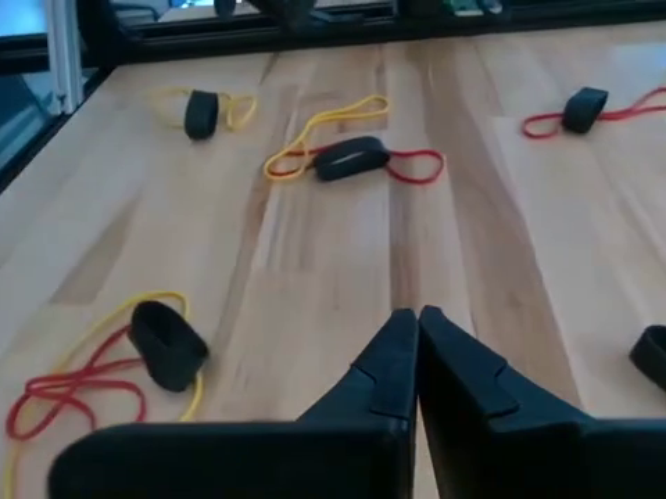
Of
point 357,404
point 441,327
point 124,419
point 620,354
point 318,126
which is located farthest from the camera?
point 318,126

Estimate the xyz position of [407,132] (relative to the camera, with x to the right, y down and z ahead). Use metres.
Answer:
(0.062, -0.097, 0.369)

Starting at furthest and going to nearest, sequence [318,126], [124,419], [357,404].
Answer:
[318,126] → [124,419] → [357,404]

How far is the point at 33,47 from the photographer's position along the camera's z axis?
563 mm

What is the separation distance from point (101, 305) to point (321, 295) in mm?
135

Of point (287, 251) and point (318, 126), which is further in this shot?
point (318, 126)

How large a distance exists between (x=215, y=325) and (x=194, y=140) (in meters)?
0.207

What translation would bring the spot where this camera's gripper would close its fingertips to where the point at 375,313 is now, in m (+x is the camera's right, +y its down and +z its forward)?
(0.003, 0.017, 0.142)

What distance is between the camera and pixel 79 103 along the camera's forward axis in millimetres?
488

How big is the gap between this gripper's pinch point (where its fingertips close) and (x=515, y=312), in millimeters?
150

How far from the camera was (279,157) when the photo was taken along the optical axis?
0.367 metres

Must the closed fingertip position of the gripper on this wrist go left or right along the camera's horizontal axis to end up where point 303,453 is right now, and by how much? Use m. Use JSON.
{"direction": "left", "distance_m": 0.024}

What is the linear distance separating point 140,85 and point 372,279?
387mm

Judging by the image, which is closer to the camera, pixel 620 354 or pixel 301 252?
pixel 620 354

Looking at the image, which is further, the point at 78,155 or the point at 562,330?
the point at 78,155

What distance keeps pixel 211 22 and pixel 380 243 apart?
1.353ft

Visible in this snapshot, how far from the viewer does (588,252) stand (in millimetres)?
254

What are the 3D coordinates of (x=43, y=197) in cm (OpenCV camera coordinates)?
(-22.7, -4.1, 37.8)

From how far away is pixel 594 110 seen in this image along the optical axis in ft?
1.070

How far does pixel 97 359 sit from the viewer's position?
25.8 cm

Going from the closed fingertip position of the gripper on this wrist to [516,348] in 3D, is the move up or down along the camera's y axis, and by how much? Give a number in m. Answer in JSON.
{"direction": "down", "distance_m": 0.032}

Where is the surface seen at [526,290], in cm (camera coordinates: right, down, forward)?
(10.9, 2.3, 24.3)

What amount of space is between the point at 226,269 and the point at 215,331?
0.153 feet

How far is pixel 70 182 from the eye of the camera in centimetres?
38.7

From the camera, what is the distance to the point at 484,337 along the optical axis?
0.228m

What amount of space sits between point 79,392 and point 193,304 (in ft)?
0.233

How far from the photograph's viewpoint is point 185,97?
18.47 inches
